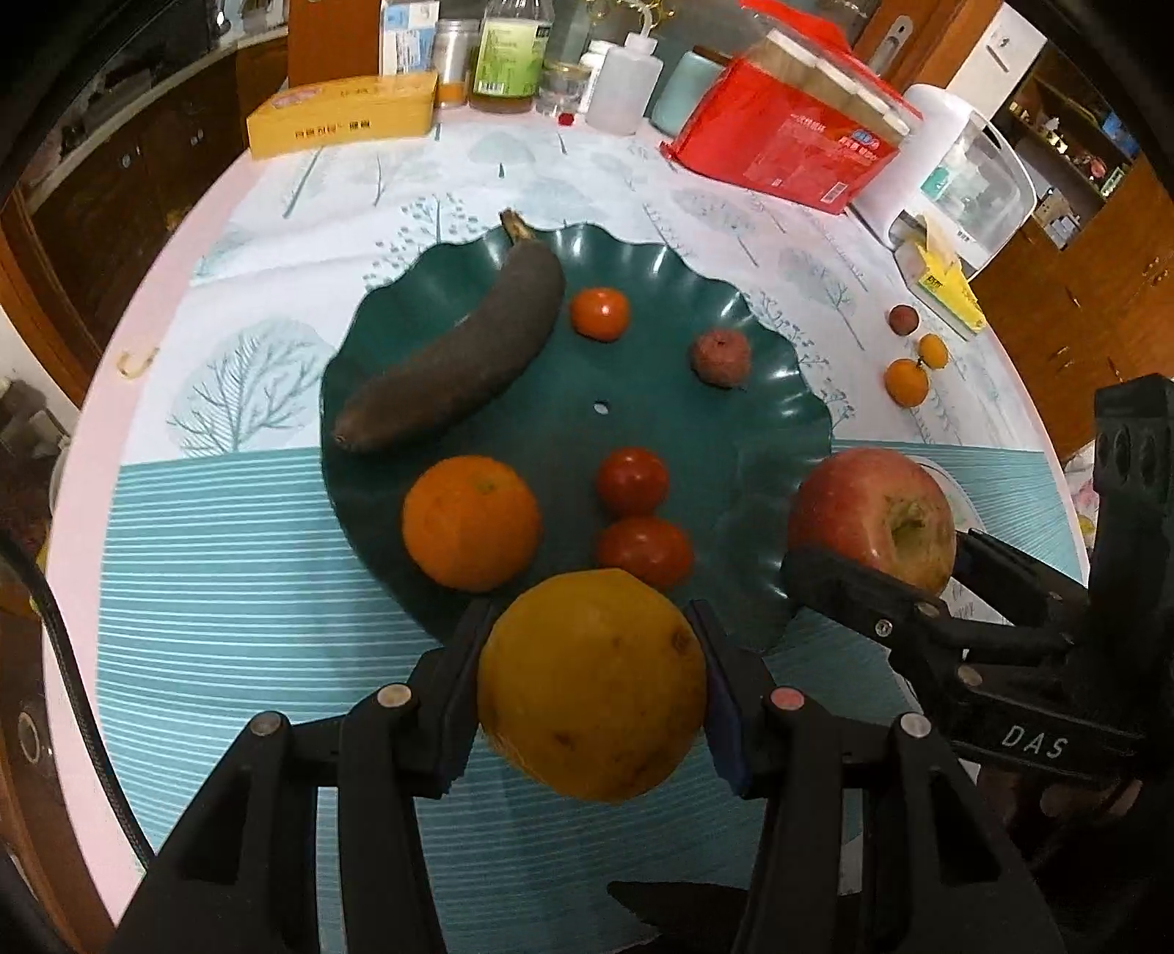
What's the minimum gripper opening that fits around the small orange fruit located at [470, 514]? (Unit: centimeters) A rough figure will do.
around 4 cm
Quick one: depth of the dark green scalloped plate located at [735, 452]? (Unit: centimeters) A rough figure will do.
around 22 cm
How far away does the small orange fruit located at [470, 514] sit from the point where this was shot? (Unit: centimeters) A rough figure will do.
around 13 cm
